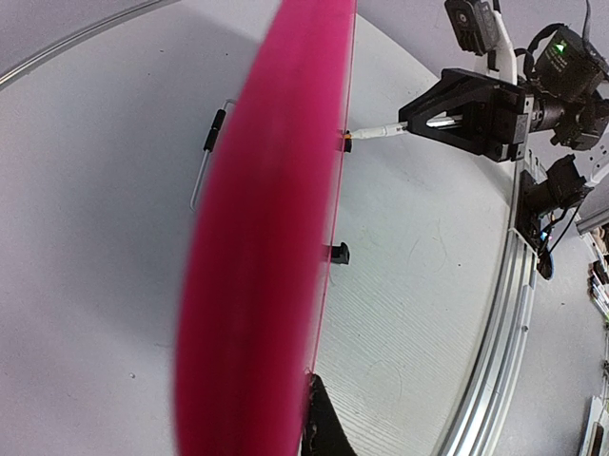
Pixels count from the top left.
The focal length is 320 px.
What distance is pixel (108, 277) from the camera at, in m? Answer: about 0.256 m
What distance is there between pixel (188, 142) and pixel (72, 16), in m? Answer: about 0.306 m
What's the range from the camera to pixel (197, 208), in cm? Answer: about 31.5 cm
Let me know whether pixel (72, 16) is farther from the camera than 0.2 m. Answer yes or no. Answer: yes
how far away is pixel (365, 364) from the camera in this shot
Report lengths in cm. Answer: about 31.2 cm
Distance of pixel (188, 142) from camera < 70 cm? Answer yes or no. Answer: yes
